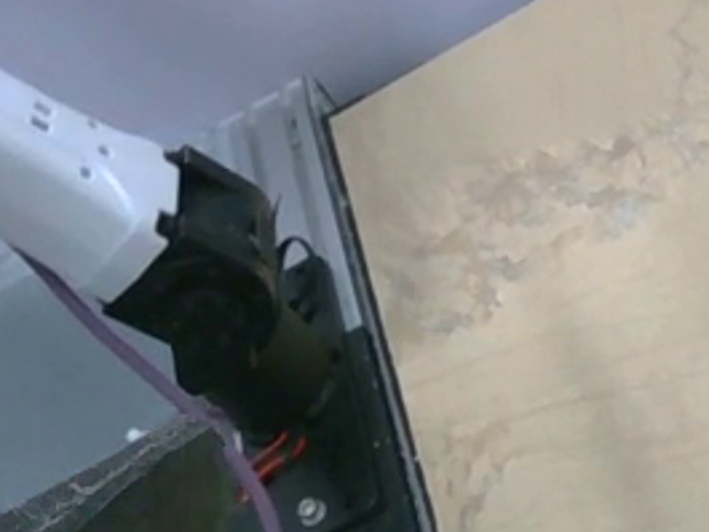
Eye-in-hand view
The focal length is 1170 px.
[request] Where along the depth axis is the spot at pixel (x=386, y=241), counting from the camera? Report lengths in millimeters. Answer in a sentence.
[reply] From the lens, the spot at pixel (x=386, y=241) is about 710 millimeters away.
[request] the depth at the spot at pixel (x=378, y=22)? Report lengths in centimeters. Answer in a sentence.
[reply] The spot at pixel (x=378, y=22) has a depth from the camera of 83.9 centimeters.
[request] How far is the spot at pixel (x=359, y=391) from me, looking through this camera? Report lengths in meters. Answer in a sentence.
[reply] The spot at pixel (x=359, y=391) appears at a camera distance of 0.628 meters.
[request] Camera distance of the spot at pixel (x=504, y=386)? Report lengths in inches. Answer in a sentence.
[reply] Measured from the camera, the spot at pixel (x=504, y=386) is 23.1 inches away.
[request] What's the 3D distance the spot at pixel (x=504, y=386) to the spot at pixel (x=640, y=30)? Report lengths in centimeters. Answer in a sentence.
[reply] The real-world distance between the spot at pixel (x=504, y=386) and the spot at pixel (x=640, y=30) is approximately 26.2 centimeters.
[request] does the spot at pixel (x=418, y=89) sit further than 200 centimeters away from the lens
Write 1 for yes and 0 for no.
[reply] 0
